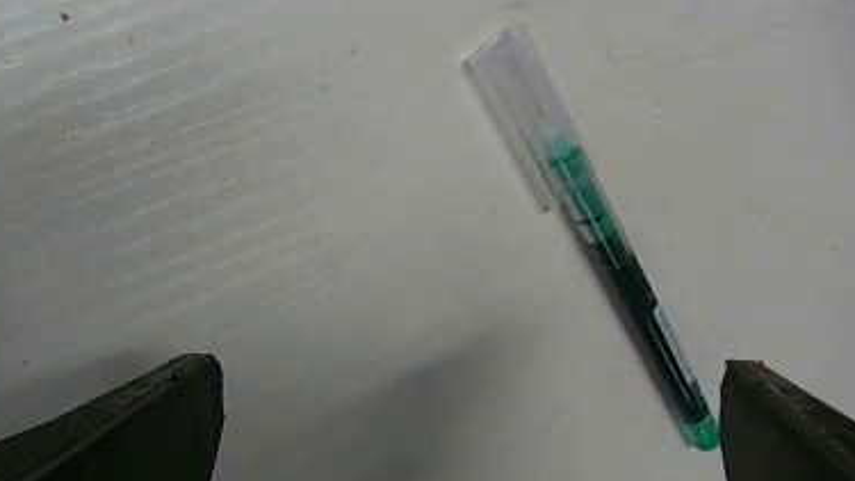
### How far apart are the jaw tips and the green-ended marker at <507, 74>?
around 80 millimeters

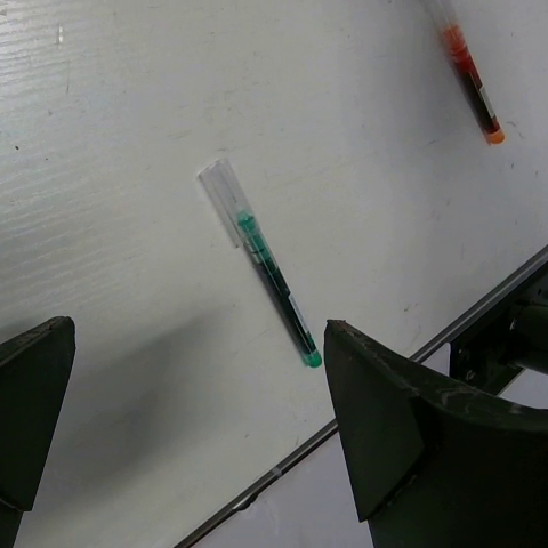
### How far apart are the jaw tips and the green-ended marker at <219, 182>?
around 90 millimeters

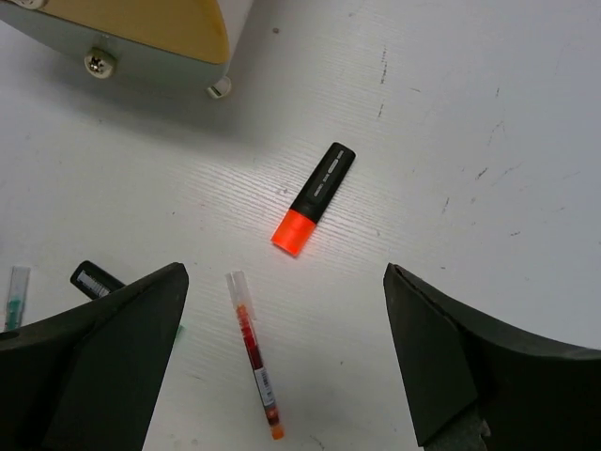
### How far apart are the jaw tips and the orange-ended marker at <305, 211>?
around 166 millimeters

